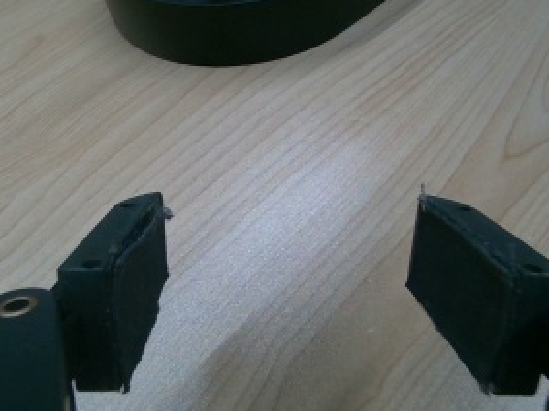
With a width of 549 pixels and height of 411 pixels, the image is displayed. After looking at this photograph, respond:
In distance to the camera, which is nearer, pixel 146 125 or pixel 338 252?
pixel 338 252

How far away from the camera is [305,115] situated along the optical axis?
0.576 ft

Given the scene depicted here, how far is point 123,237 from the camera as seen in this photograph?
0.252 ft

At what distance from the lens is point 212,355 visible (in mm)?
124

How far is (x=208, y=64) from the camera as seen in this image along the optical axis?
0.644ft

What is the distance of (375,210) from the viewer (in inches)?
5.86

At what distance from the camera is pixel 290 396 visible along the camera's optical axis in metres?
0.117

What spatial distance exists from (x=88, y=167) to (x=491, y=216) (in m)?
0.151

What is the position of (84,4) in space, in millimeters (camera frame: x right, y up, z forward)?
(-110, 116, 235)

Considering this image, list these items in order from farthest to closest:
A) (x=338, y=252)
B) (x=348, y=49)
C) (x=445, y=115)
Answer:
(x=348, y=49) > (x=445, y=115) > (x=338, y=252)

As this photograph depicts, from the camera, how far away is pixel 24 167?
0.553 feet

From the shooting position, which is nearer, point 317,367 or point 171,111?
point 317,367

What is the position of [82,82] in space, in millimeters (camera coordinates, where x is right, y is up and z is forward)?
(-93, 59, 196)

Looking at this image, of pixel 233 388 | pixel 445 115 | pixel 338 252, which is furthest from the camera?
pixel 445 115

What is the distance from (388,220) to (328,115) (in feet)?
0.176

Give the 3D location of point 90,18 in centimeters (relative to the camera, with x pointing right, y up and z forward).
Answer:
(-10.3, 10.4, 22.6)

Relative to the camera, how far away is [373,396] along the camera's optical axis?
11.7 cm

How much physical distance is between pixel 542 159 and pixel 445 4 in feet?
0.330

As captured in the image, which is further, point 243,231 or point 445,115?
point 445,115

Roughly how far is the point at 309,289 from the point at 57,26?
203 mm

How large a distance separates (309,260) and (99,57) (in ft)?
0.499

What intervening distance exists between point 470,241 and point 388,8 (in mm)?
172

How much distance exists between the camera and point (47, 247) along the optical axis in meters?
0.147
